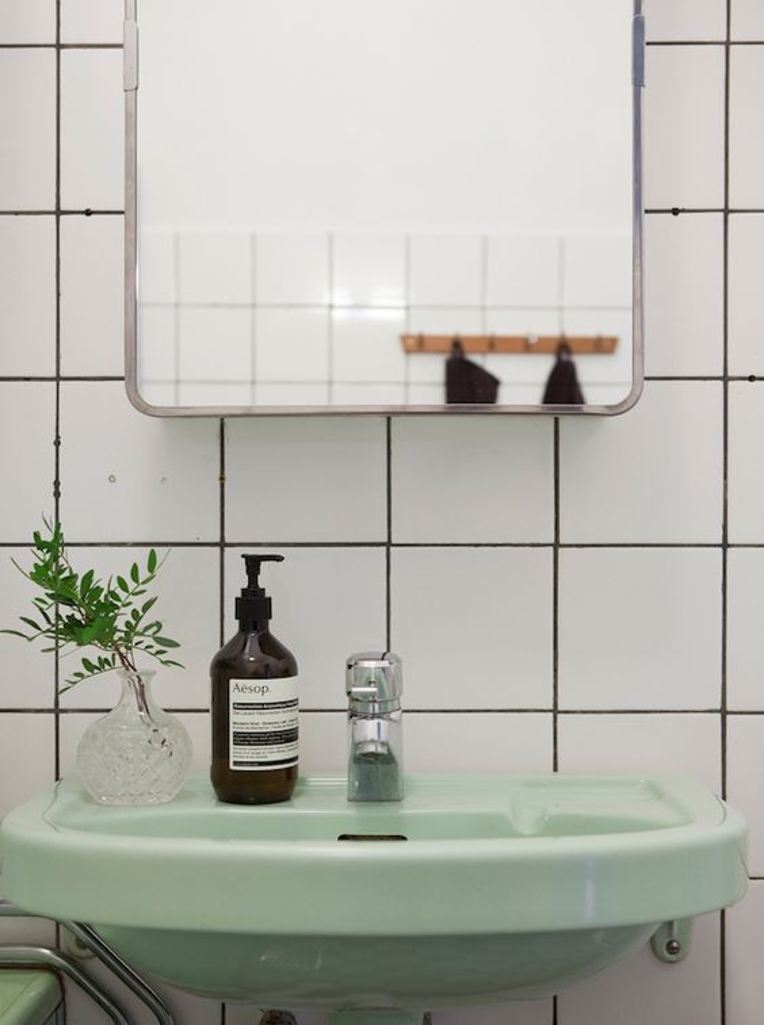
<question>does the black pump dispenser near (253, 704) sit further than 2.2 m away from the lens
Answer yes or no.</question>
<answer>No</answer>
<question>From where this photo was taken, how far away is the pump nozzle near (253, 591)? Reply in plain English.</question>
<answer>The depth of the pump nozzle near (253, 591) is 1.46 m.</answer>
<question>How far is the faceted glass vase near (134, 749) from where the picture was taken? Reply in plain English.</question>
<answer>The faceted glass vase near (134, 749) lies at roughly 1.44 m from the camera.</answer>
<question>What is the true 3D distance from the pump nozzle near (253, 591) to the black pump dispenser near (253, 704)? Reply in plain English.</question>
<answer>Going straight from the pump nozzle near (253, 591) to the black pump dispenser near (253, 704) covers 0.10 m.</answer>
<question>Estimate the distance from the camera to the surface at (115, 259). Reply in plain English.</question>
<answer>Measured from the camera, the surface at (115, 259) is 1.58 m away.</answer>
